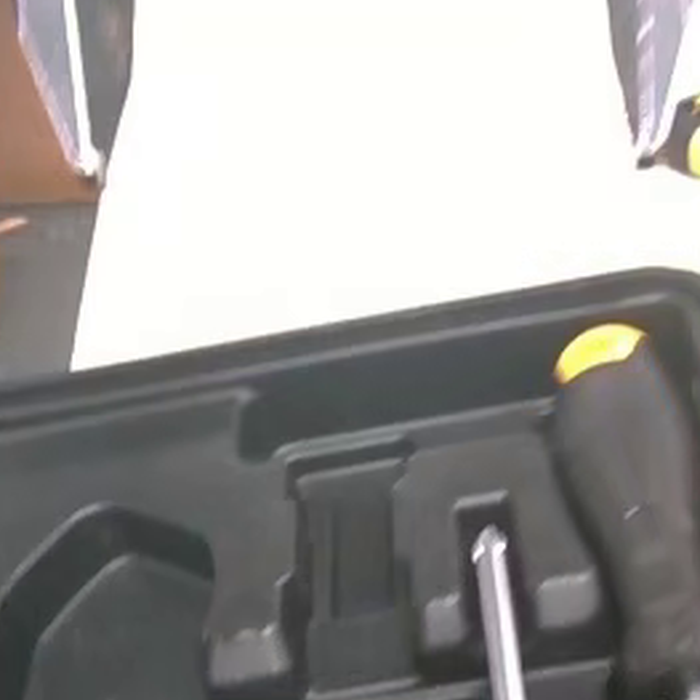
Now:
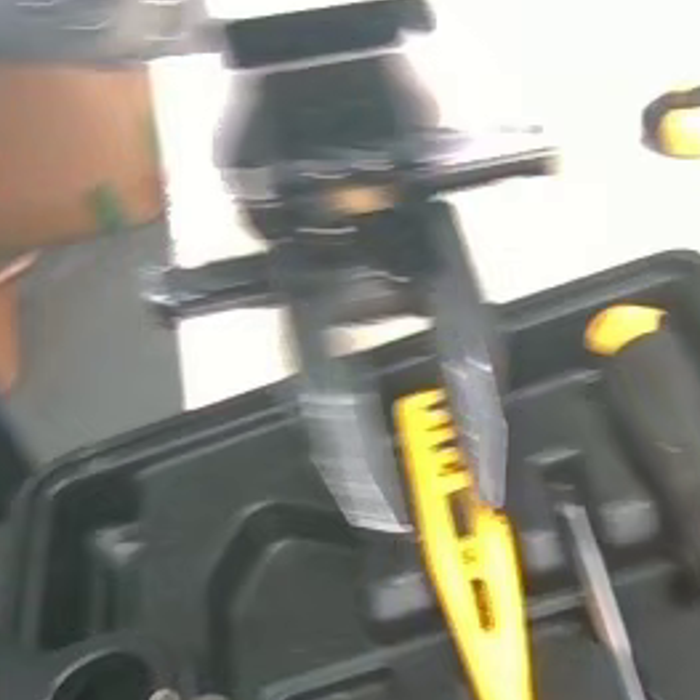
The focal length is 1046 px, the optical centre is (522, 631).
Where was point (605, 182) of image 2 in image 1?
[603, 185]
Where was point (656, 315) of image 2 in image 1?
[632, 337]
